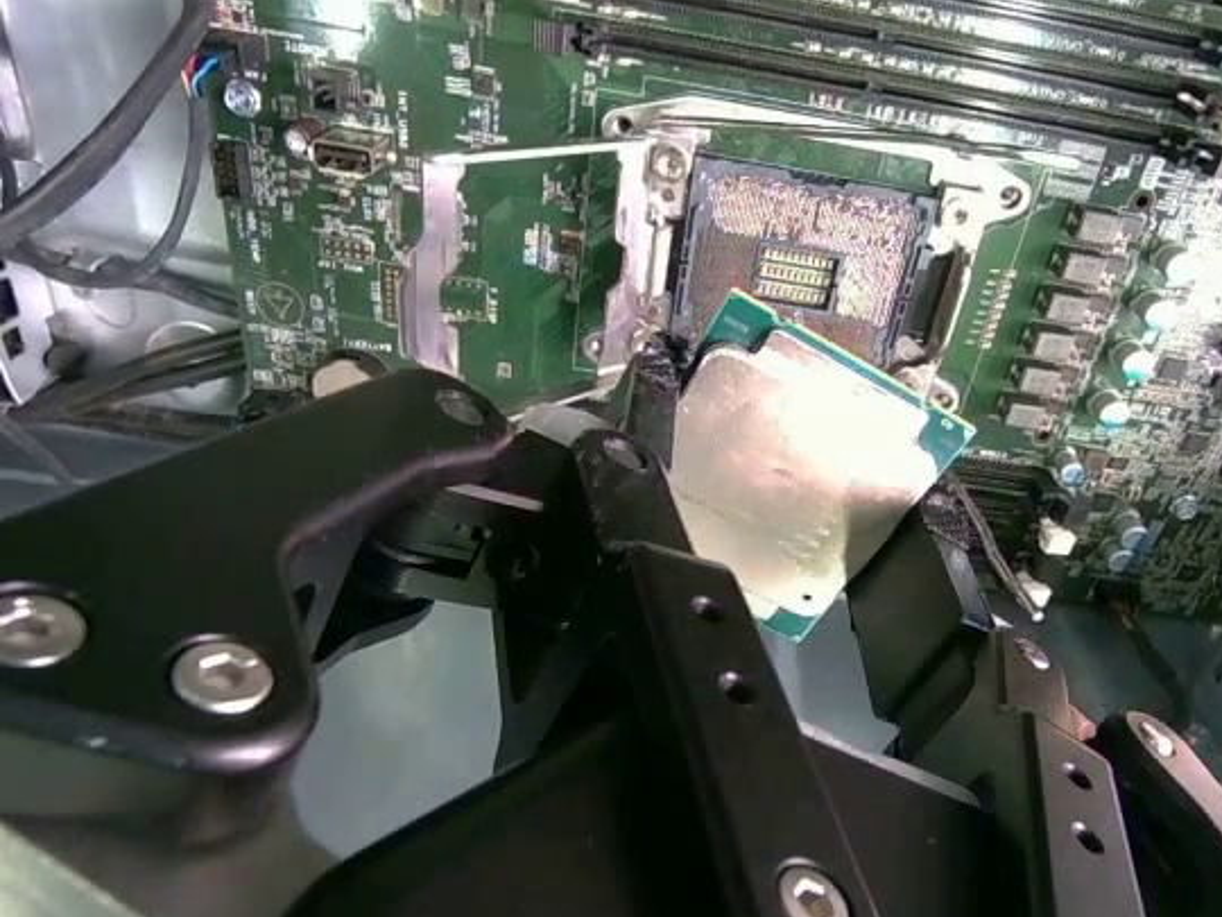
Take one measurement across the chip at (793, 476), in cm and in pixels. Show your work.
True size ~ 4.1 cm
Edges: (676, 406), (888, 533)
Apparent size = sqrt((888 - 676)**2 + (533 - 406)**2) = 247 px
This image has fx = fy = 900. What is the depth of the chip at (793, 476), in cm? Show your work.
Distance = focal length * true size / apparent size = 900 * 4.1 / 247 = 14.9 cm
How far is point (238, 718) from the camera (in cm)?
6.1
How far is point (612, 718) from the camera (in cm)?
8.0
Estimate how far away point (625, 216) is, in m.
0.21
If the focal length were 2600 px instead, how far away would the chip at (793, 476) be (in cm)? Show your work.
Distance = focal length * true size / apparent size = 2600 * 4.1 / 247 = 43.2 cm
